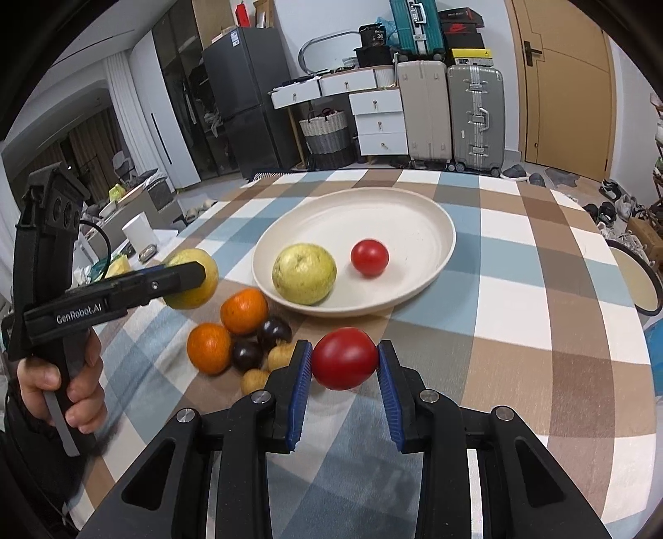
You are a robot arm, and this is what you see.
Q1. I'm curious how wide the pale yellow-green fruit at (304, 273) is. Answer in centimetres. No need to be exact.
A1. 5

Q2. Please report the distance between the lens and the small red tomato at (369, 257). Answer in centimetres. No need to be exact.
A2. 21

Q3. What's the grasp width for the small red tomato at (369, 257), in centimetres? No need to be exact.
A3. 3

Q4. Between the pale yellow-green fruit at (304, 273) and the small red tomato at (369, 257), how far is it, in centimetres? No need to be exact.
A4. 6

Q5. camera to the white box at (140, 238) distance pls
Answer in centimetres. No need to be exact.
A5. 59

